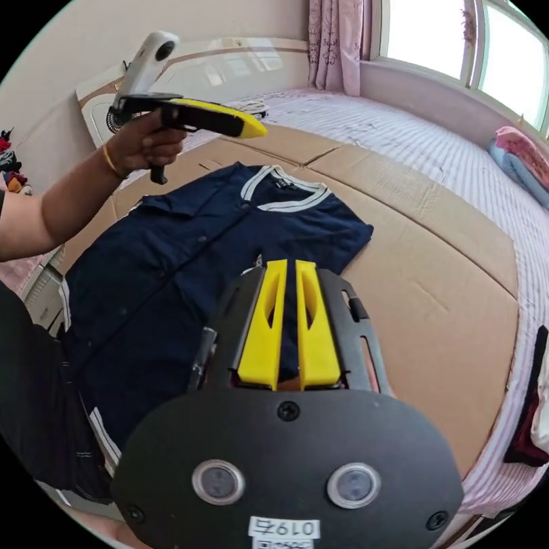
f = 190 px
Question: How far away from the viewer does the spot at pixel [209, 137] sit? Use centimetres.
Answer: Its depth is about 99.6 cm.

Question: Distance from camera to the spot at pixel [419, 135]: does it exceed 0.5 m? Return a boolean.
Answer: True

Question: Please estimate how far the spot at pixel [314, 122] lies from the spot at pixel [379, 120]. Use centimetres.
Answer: 64.2 cm or so.

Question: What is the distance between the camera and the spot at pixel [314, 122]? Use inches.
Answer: I'd say 41.8 in.

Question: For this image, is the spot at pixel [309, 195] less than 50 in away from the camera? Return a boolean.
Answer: True

